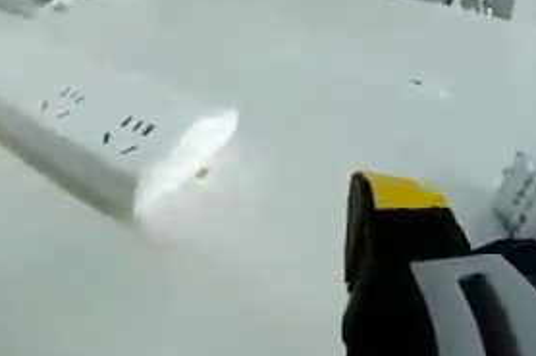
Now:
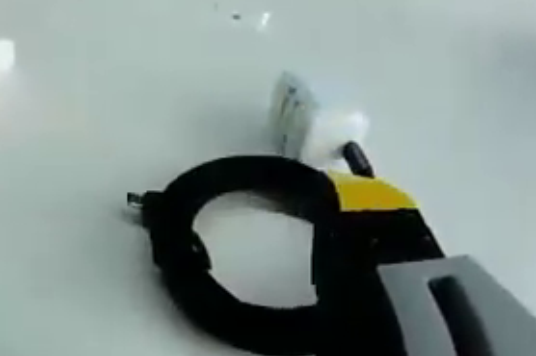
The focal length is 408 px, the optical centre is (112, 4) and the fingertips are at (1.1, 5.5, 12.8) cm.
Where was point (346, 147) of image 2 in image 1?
out of view
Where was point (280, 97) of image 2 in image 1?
[518, 179]
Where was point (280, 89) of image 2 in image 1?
[517, 171]
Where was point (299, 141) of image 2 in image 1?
out of view
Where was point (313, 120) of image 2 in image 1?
out of view
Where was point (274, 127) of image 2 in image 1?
[508, 207]
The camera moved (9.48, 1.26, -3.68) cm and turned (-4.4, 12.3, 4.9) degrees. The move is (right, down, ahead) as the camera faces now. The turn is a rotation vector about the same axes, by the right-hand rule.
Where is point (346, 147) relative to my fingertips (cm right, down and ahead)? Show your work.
In image 1: out of view, so can't triangulate
Depth ≈ 15.5 cm
Right of the camera ≈ 10.6 cm
Down from the camera ≈ 6.5 cm
Offset = (right, down, depth) - fingertips = (10.6, 6.5, 15.5) - (1.1, 5.5, 12.8) = (9.5, 1.0, 2.7) cm
Between the fingers? no
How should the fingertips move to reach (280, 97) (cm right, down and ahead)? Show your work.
In image 1: (518, 179)
Lens distortion: too large to triangulate
Depth ≈ 19.3 cm
Right of the camera ≈ 8.6 cm
Down from the camera ≈ 4.8 cm
Offset = (right, down, depth) - fingertips = (8.6, 4.8, 19.3) - (1.1, 5.5, 12.8) = (7.5, -0.7, 6.5) cm
Between the fingers? no
